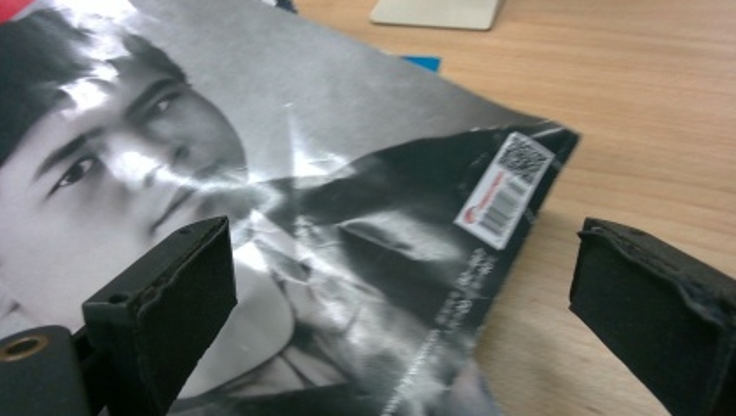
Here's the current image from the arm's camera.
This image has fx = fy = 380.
**Out of the cover at x=263, y=130 and the barcode sticker at x=509, y=184, which is closer in?**
barcode sticker

**Find the distance between the cover at x=263, y=130 and the barcode sticker at x=509, y=184. (in cm) Roughly is fine. Number only.**
9

**Find out if the spot at pixel x=205, y=336 is farther than 4.9 cm from the camera
(yes/no)**
Yes.

**So how far is the spot at pixel x=76, y=271 from the spot at pixel x=205, y=336? (in cm) Roughly is fine. Number only.**
7

